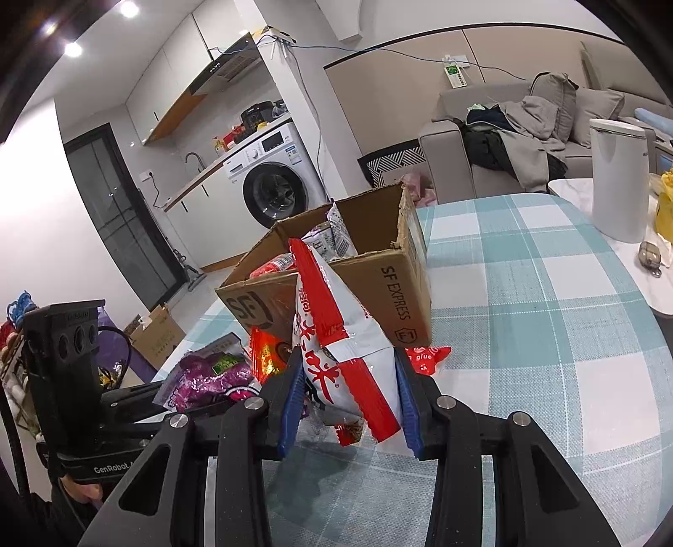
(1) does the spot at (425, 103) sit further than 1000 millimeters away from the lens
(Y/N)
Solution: Y.
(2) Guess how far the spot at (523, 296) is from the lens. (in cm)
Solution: Looks like 23.3 centimeters.
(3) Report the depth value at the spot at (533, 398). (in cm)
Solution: Estimated at 15.1 centimeters.
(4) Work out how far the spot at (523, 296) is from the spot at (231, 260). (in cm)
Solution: 261.1 centimeters
